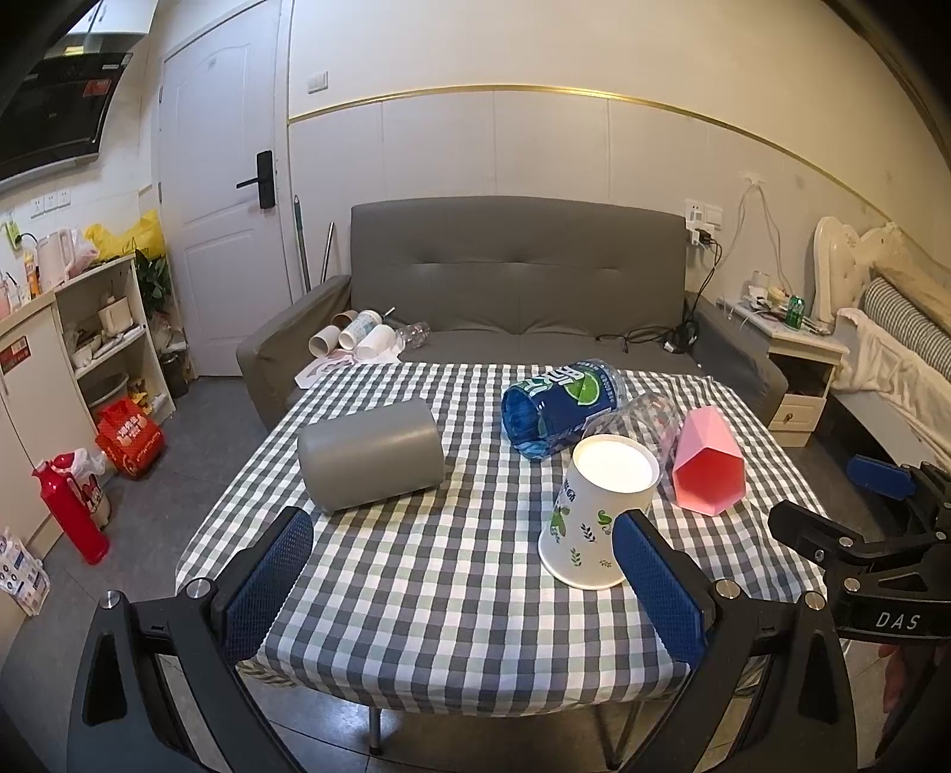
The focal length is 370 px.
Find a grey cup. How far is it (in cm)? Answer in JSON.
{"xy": [372, 455], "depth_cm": 24.9}
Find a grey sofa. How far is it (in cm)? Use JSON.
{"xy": [517, 279], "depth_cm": 111.7}
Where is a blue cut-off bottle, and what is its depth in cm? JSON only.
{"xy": [559, 405], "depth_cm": 29.6}
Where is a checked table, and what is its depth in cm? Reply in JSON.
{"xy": [428, 571], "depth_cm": 22.6}
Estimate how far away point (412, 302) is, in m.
1.187
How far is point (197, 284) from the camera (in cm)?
140.4
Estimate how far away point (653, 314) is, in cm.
108.0
